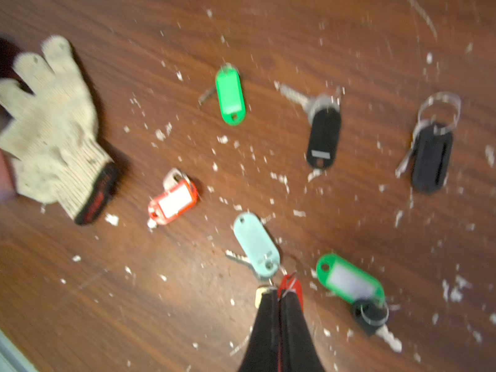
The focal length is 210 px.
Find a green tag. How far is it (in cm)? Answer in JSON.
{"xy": [232, 107], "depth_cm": 19.1}
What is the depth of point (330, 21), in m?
0.195
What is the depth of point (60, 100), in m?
0.236
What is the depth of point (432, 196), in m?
0.154
